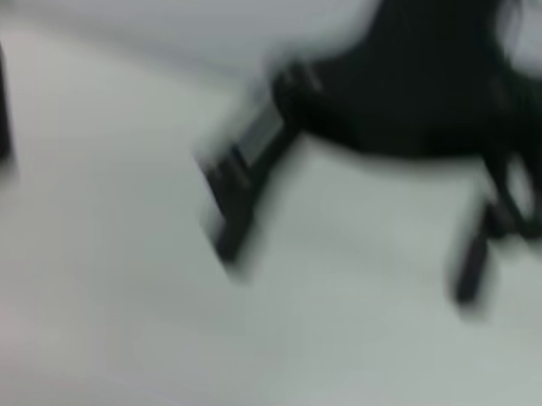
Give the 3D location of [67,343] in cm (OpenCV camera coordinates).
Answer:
(-9.7, 6.7, 49.8)

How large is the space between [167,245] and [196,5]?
36.3 centimetres

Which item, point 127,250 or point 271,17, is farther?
point 271,17

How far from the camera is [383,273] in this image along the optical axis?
0.65 m

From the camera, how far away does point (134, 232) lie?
619 mm

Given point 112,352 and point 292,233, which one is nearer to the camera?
point 112,352

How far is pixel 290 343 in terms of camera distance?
1.791 ft

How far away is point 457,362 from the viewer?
56.8cm

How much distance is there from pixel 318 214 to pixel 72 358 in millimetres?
257

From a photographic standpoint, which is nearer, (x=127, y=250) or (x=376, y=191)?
(x=127, y=250)

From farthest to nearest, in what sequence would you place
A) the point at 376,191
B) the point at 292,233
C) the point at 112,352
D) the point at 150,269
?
the point at 376,191
the point at 292,233
the point at 150,269
the point at 112,352

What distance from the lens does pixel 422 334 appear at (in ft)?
1.93

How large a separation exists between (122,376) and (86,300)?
0.215 ft

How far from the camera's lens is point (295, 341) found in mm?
549

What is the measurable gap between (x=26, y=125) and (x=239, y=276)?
21.4 centimetres

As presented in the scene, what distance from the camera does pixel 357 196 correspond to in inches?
29.58

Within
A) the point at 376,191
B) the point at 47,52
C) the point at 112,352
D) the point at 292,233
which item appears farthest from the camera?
the point at 47,52

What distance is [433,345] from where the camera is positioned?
579 millimetres

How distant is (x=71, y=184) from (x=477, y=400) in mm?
284

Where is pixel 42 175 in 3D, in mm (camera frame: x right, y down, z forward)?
(-143, -17, 657)

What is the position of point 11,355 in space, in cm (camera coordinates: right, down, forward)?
(-11.8, 7.0, 47.9)

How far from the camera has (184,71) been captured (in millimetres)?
912
